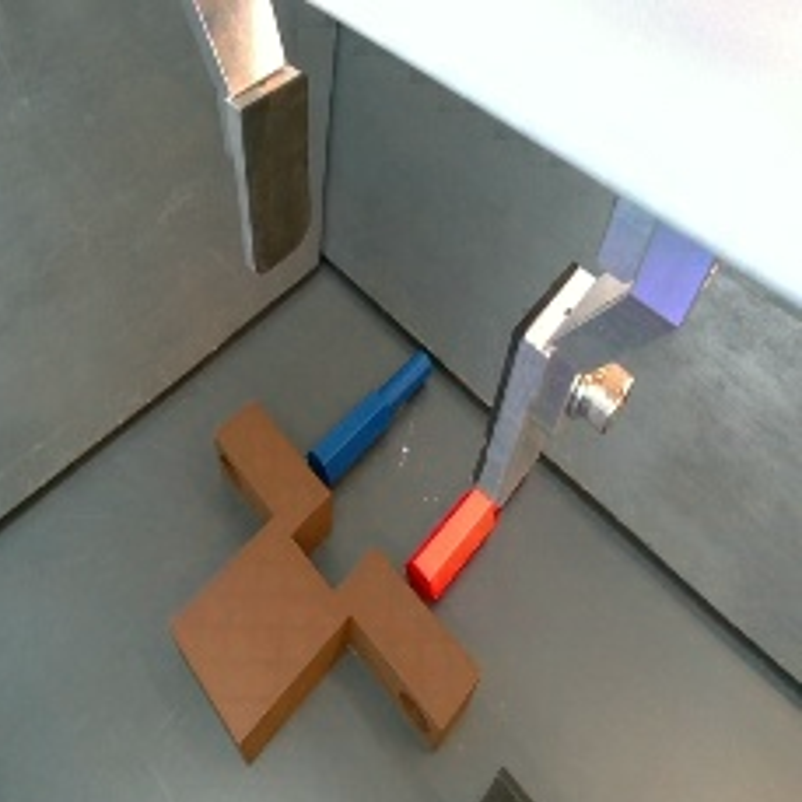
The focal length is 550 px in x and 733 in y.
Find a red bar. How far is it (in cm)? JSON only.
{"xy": [457, 548], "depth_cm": 30.5}
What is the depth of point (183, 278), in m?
0.377
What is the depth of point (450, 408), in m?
0.377
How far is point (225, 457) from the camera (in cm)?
33.5
